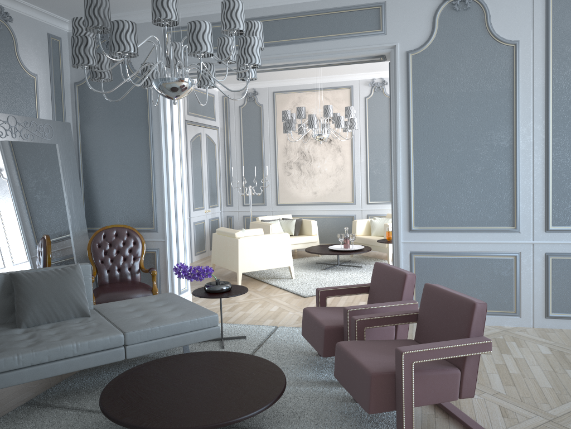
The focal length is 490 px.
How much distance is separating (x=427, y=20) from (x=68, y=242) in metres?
3.61

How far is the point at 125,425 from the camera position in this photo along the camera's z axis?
2024 millimetres

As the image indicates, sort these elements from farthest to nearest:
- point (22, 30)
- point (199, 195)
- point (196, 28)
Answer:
point (199, 195), point (22, 30), point (196, 28)

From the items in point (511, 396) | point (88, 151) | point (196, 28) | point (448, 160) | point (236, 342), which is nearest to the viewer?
point (196, 28)

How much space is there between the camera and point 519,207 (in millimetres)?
3784

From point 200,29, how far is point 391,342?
1795 millimetres

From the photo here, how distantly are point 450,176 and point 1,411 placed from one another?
11.1 feet

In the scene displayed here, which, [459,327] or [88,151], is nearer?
[459,327]

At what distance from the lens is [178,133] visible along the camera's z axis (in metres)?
4.74

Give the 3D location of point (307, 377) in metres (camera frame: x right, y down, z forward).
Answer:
(0.13, 1.03, 2.99)

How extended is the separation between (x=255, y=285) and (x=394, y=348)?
3228mm

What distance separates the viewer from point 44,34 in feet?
14.6

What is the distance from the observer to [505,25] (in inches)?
147

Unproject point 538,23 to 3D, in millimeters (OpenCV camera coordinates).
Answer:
(1878, -1347, 3664)

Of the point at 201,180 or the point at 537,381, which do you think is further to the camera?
the point at 201,180

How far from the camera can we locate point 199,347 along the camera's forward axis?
3.57 m

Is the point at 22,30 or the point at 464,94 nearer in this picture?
the point at 464,94

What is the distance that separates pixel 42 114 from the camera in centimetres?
441

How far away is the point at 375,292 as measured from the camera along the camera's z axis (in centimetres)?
326

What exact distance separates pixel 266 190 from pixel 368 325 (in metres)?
5.64

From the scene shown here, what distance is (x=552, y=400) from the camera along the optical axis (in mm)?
2613

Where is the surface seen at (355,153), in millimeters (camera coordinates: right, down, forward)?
(1091, -817, 7708)

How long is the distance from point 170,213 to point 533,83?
10.5 feet
